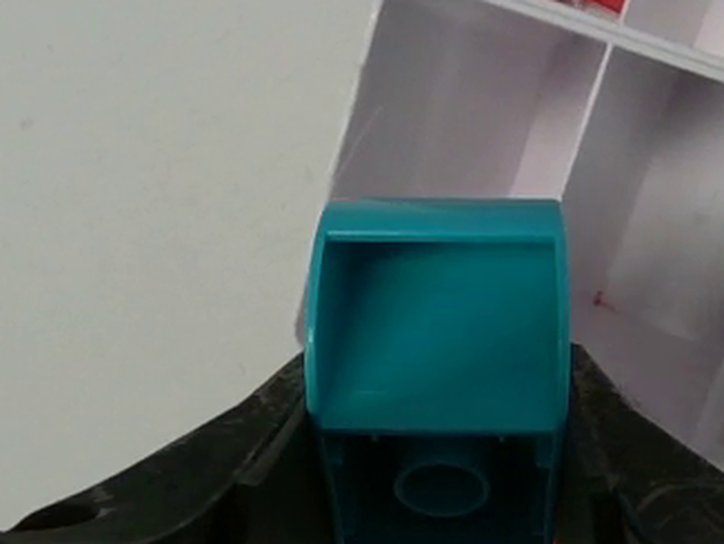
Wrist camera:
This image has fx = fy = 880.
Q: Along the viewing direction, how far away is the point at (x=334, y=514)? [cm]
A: 12.4 centimeters or so.
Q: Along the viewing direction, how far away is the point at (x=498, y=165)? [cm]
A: 30.0 centimeters or so.
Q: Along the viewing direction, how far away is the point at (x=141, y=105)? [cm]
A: 39.9 centimeters or so.
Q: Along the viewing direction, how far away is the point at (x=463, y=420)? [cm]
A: 11.2 centimeters or so.
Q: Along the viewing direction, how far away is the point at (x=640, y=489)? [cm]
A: 8.0 centimeters or so.
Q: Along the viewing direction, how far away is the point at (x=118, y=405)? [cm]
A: 43.3 centimeters or so.
